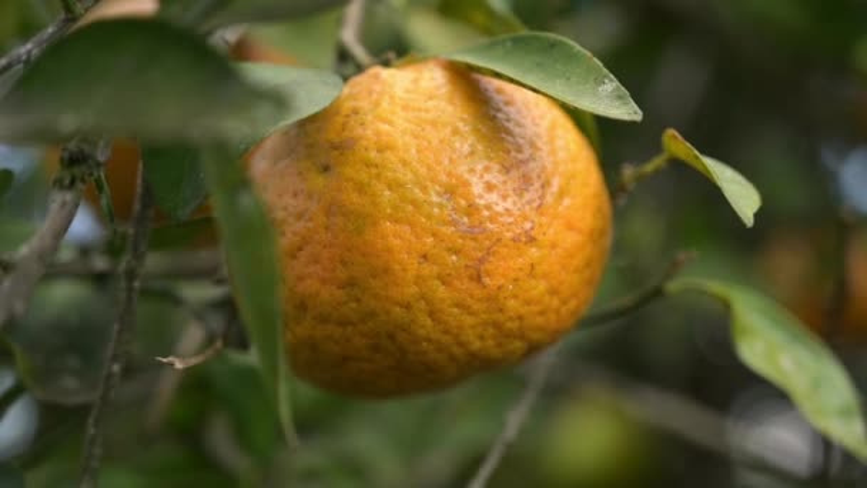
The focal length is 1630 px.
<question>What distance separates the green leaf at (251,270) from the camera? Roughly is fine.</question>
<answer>279 mm</answer>
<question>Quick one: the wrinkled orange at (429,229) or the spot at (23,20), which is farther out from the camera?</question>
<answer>the spot at (23,20)</answer>
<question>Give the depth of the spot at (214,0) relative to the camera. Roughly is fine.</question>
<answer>310 mm</answer>
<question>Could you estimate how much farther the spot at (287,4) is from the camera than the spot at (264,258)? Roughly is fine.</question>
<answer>43 mm</answer>
